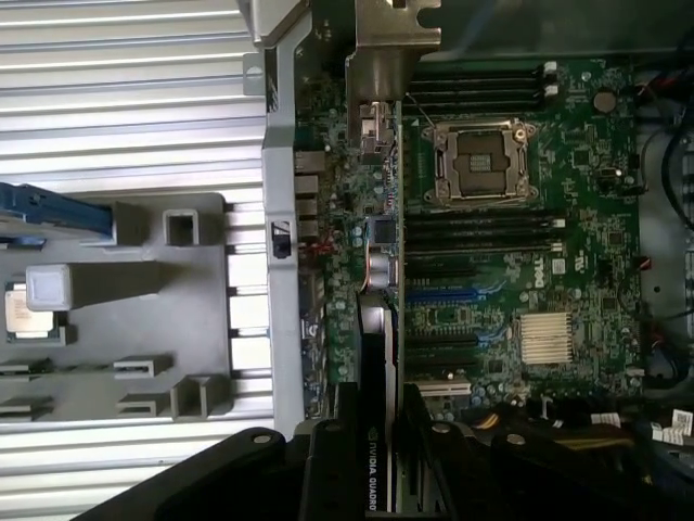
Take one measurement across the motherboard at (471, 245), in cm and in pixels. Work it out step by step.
Real size ≈ 30.2 cm
Endpoints: (465, 65), (477, 407)
Apparent size = sqrt((477 - 465)^2 + (407 - 65)^2) = 342 px
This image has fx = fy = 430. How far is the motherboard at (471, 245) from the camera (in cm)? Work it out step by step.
Distance from the camera = focal length * real size / apparent size = 430 * 30.2 / 342 = 38.0 cm
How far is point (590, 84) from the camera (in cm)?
37.9
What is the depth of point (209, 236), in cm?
38.1
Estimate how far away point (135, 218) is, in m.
0.39
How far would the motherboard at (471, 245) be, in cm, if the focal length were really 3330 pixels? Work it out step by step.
Distance from the camera = focal length * real size / apparent size = 3330 * 30.2 / 342 = 294.1 cm
